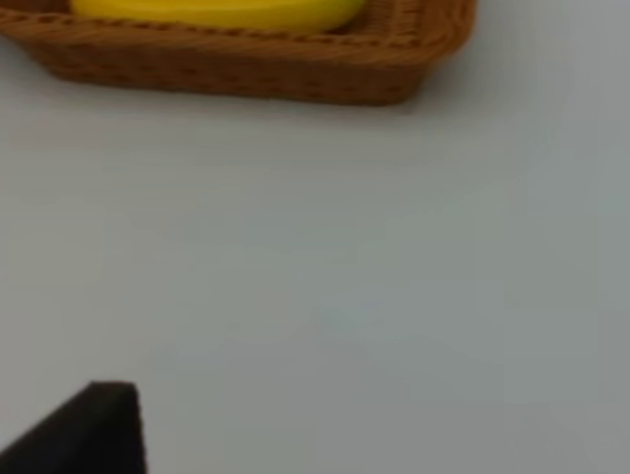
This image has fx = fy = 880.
Would the gripper still be short of the tan basket @ (236, 66) after advancing 250 mm in the direction it points?
1. No 2. Yes
=> 2
Must the end effector translate rightward to align with the tan basket @ (236, 66)?
1. Yes 2. No
=> 2
